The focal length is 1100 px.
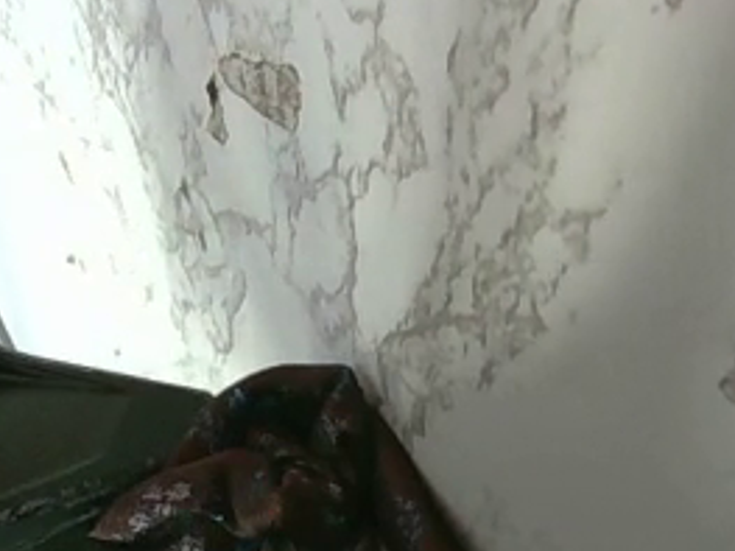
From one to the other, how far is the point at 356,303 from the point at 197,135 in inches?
2.05

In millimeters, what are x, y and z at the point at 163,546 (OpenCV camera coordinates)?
(-25, 34, 132)

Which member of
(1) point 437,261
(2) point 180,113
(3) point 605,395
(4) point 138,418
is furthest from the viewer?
(2) point 180,113

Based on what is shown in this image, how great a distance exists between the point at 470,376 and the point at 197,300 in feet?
0.328

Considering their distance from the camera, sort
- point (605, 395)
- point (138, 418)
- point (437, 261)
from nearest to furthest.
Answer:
point (605, 395) → point (437, 261) → point (138, 418)

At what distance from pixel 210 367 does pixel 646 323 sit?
0.451ft

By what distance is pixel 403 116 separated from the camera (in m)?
0.114

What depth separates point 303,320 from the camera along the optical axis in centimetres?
15.9

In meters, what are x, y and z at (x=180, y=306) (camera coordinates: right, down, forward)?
(-0.038, 0.007, 0.222)

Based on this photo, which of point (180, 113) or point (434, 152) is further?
point (180, 113)

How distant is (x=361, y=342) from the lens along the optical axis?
0.142 metres

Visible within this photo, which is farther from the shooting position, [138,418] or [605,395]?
[138,418]

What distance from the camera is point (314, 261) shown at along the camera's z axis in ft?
0.485

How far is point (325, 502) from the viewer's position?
5.24 inches

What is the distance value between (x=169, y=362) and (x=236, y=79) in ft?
0.347

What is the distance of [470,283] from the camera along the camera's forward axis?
0.112 m

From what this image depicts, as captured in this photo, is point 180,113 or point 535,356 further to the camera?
point 180,113

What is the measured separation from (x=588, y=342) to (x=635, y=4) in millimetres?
30

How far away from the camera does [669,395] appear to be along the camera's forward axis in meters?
0.088

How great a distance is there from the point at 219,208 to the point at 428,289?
0.068 metres

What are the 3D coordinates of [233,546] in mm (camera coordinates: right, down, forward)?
(-17, 33, 132)

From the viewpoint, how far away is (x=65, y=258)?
1.066 feet

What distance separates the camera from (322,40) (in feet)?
0.415
